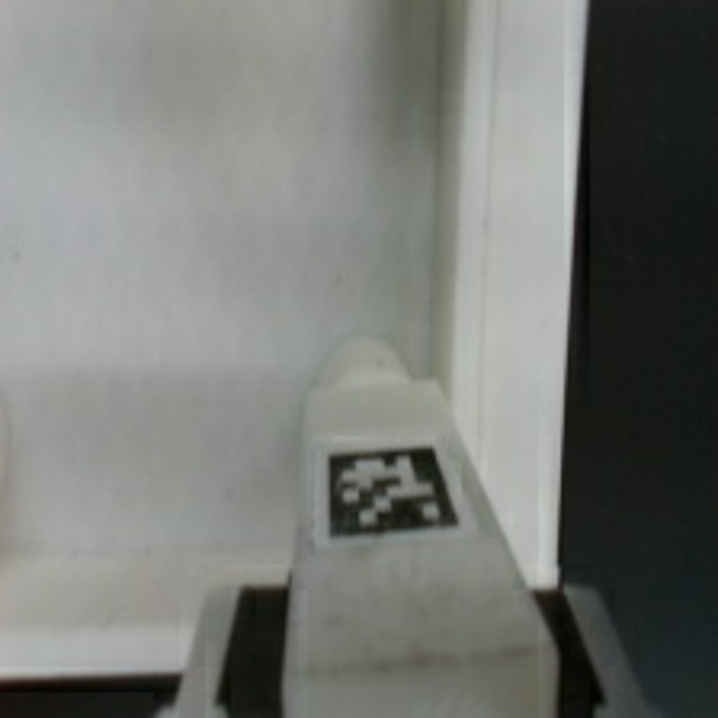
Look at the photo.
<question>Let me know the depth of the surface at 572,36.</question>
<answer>approx. 11.4 cm</answer>
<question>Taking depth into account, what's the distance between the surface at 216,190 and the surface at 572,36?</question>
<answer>approx. 9.1 cm</answer>
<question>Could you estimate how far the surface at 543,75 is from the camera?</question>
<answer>approx. 11.4 cm</answer>
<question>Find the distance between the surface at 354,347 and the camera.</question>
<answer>approx. 13.9 cm</answer>
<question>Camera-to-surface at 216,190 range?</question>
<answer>approx. 13.7 cm</answer>
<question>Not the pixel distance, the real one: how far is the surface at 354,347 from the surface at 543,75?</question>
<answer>approx. 6.0 cm</answer>
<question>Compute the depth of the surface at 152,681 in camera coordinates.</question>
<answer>approx. 15.1 cm</answer>
